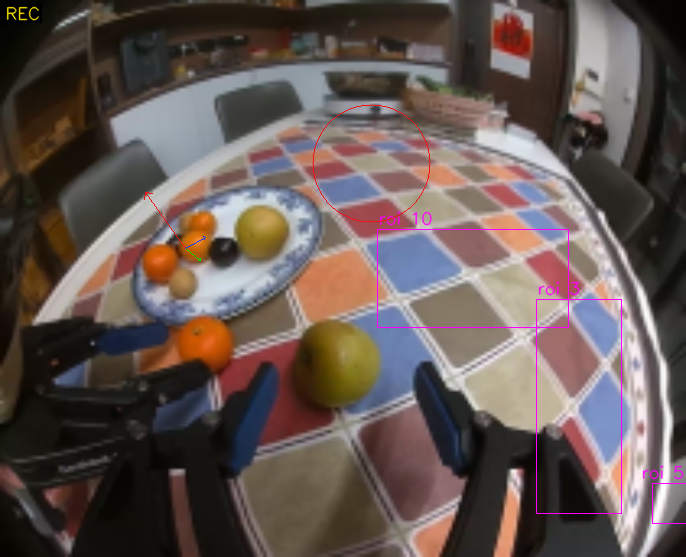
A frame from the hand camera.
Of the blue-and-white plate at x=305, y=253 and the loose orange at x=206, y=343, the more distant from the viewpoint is the blue-and-white plate.
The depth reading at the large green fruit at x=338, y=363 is 0.13 m.
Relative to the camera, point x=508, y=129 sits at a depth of 0.65 m.
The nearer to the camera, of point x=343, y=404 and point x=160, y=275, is point x=343, y=404.
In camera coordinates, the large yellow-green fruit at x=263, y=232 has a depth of 0.20 m.
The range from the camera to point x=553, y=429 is 0.06 m.
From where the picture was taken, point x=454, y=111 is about 0.49 m away.
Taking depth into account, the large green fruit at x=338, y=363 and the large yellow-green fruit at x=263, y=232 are 0.13 m apart.
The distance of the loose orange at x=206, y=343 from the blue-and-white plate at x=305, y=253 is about 0.11 m.
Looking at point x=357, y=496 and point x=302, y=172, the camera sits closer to point x=357, y=496.
